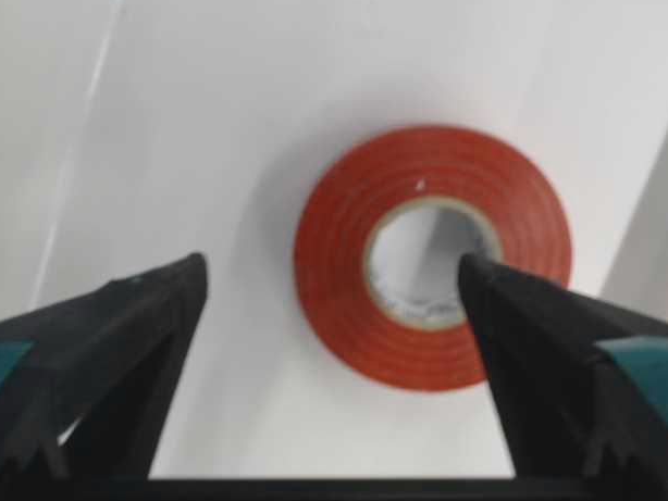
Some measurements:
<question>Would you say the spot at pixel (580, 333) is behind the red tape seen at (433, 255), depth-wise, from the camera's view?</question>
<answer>No.</answer>
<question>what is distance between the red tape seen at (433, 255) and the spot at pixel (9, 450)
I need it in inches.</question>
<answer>Approx. 5.3 inches.</answer>
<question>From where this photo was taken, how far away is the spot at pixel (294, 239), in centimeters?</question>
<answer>Approx. 18.4 centimeters.</answer>
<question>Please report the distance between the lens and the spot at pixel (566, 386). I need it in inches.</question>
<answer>Approx. 4.3 inches.</answer>
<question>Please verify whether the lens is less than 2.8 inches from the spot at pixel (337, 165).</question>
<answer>No.</answer>
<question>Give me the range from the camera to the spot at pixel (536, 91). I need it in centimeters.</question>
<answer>Approx. 19.7 centimeters.</answer>
